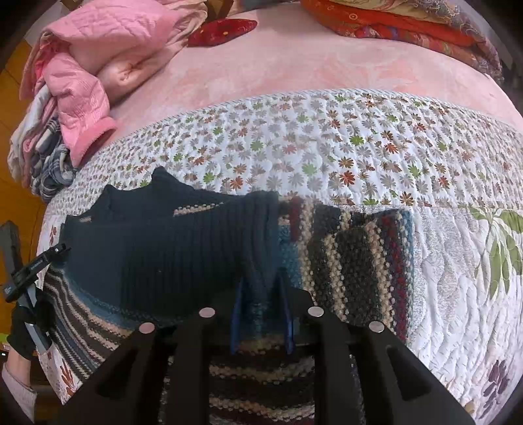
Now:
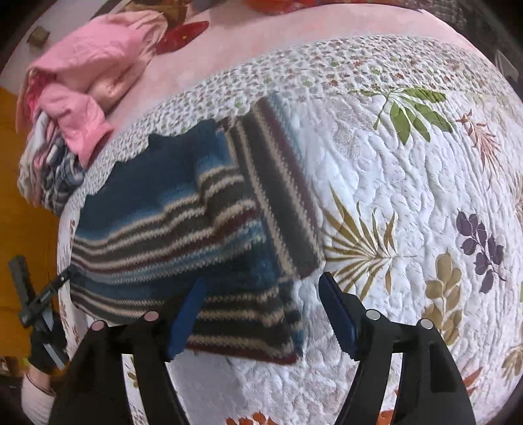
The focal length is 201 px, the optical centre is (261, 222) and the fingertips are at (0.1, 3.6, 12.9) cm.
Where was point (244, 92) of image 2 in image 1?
[320, 148]
